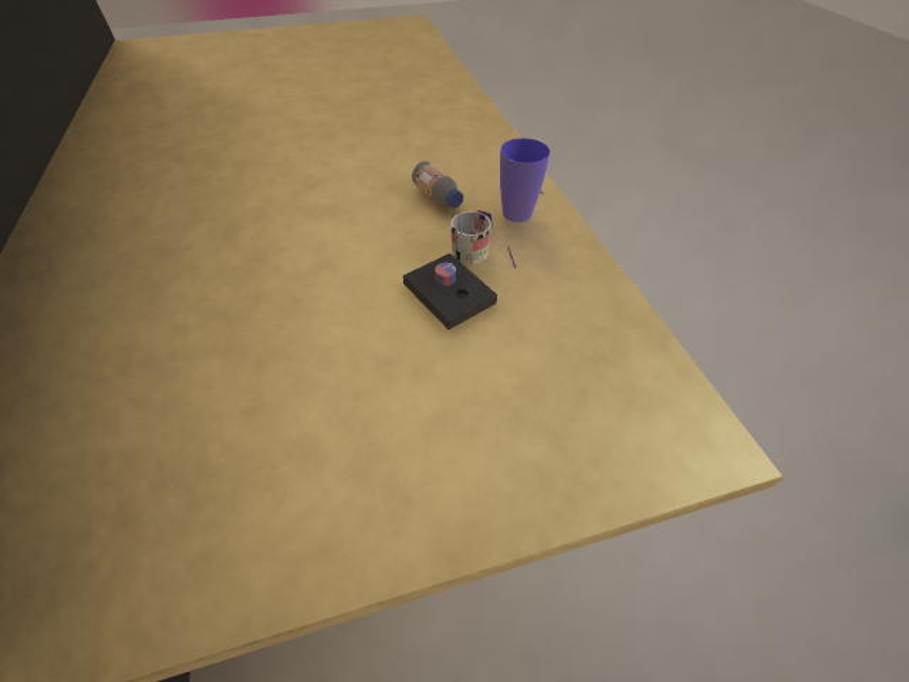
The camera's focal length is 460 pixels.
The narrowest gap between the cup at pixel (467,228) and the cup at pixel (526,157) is 7 centimetres.
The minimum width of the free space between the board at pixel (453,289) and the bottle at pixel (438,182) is 13 centimetres.
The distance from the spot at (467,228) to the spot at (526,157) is 17 centimetres.
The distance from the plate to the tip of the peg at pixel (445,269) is 2 centimetres.
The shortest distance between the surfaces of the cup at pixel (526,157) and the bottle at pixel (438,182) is 7 centimetres.
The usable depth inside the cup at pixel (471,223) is 5 centimetres.
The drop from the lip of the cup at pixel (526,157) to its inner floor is 11 centimetres.
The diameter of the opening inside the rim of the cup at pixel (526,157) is 8 centimetres.
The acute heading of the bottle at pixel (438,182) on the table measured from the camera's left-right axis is 53 degrees.
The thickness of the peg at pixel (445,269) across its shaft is 3 centimetres.
